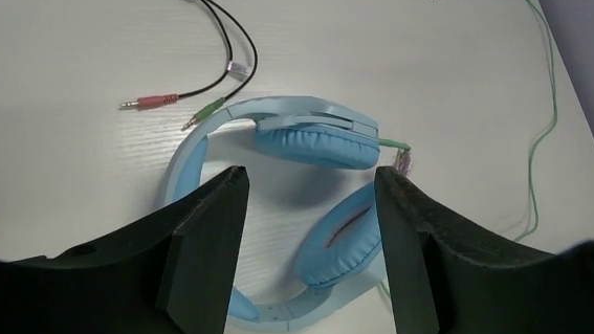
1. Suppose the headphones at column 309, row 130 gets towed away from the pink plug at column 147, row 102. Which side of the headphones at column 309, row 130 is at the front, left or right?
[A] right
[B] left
[A]
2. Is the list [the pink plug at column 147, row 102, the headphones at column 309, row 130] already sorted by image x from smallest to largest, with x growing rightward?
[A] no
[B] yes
[B]
